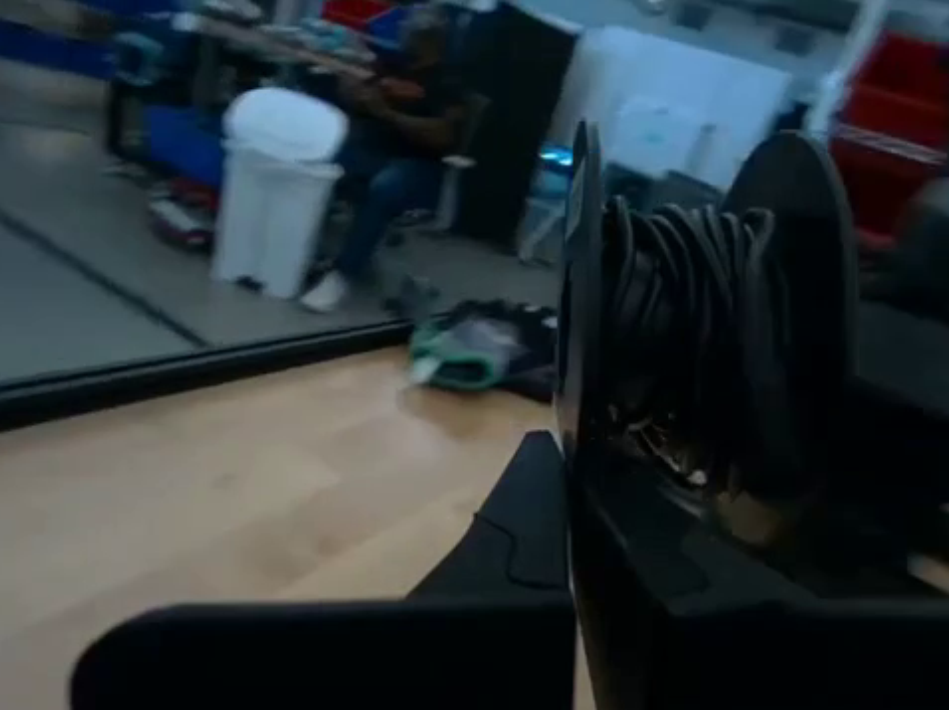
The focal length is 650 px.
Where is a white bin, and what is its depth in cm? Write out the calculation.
Position in the image: (285, 130)
Edge pixels: (268, 294), (288, 92)
Span in the image = sqrt((288 - 268)^2 + (294 - 92)^2) = 203 px
True span ≈ 83.5 cm
Depth = focal length * true span / span in the image = 650 * 83.5 / 203 = 267.4 cm
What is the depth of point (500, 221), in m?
4.33
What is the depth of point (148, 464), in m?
0.34
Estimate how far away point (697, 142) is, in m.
4.34
